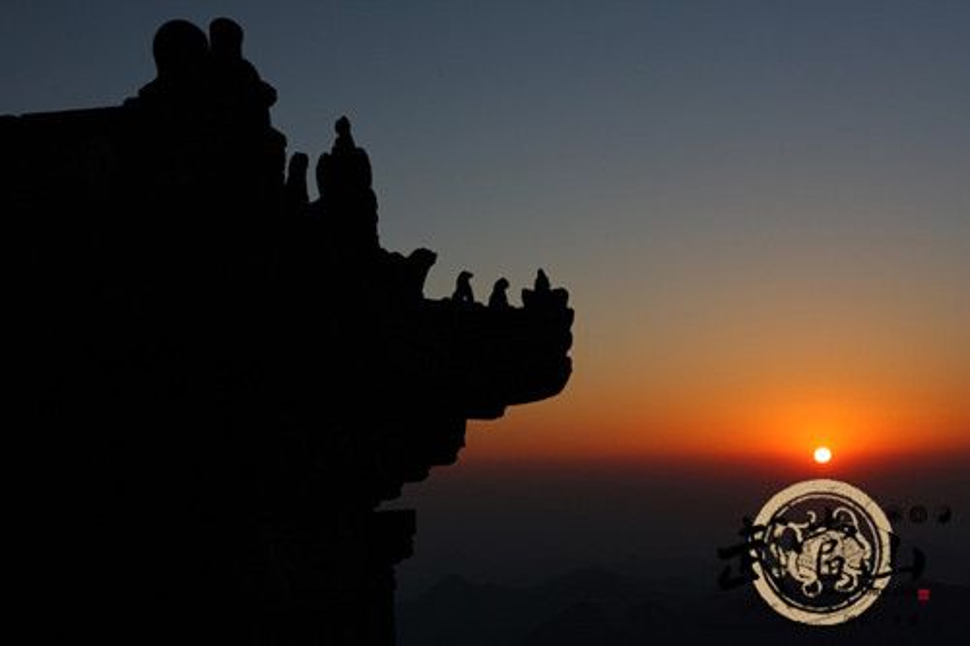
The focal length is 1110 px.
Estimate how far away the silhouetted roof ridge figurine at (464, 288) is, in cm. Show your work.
Endpoints: (463, 270), (463, 302)
Physical size ≈ 30.5 cm
Size in pixels = 302 - 270 = 32 px
Distance from the camera = focal length · physical size / size in pixels = 1110 · 30.5 / 32 = 1058.0 cm
